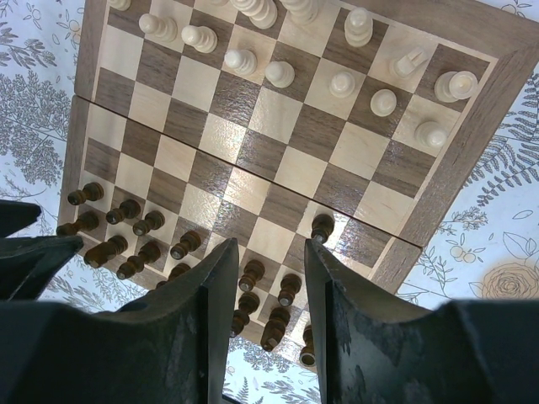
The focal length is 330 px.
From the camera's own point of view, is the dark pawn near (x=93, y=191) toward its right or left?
Left.

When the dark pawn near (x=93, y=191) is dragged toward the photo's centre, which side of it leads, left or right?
Right.

